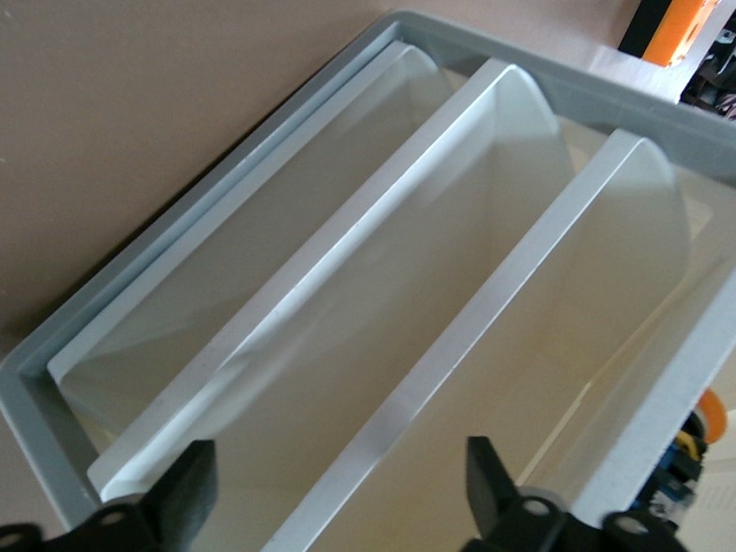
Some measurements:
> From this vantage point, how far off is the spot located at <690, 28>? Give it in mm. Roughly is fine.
525
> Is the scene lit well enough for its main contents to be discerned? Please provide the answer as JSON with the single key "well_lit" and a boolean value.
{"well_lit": true}
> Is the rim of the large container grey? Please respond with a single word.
Yes
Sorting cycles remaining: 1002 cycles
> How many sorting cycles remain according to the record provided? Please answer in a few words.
1002 cycles
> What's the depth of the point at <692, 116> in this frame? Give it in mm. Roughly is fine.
182
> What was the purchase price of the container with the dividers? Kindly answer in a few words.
The photo cannot show that.
